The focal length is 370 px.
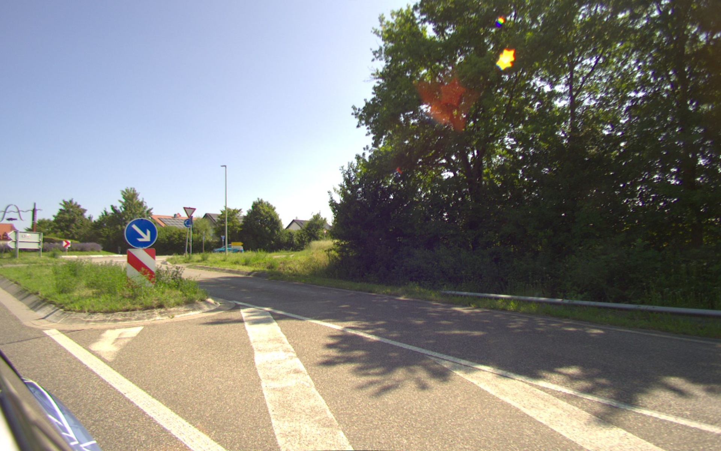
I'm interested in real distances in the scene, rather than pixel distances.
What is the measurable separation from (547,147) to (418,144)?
16.9 feet

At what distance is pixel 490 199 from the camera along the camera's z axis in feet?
47.2

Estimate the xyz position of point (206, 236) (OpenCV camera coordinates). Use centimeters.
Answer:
(-2630, 220, 6657)

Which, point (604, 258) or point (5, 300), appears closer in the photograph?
point (5, 300)

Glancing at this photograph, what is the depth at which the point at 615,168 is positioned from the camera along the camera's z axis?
527 inches

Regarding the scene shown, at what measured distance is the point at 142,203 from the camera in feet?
203

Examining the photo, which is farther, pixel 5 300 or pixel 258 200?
pixel 258 200

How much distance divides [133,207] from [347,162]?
177ft

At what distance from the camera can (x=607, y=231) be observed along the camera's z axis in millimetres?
11789

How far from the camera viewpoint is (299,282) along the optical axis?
12304 mm

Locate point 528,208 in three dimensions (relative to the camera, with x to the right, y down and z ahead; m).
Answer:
(6.14, -0.56, 13.25)

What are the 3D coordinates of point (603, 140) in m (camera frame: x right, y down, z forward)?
(7.45, -2.44, 11.23)

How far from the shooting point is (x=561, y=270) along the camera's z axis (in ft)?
36.0

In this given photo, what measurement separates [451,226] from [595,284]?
586 centimetres

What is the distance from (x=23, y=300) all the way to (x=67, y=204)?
3074 inches

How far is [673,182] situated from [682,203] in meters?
0.56

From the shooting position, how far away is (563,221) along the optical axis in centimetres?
1282

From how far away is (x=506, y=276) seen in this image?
1225 centimetres

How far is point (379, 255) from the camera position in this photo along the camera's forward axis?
17.1 metres

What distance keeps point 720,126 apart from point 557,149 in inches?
159

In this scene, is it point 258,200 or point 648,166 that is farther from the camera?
point 258,200

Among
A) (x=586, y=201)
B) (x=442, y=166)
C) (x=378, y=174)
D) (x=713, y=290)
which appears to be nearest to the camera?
(x=713, y=290)

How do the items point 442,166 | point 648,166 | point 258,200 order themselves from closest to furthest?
1. point 648,166
2. point 442,166
3. point 258,200
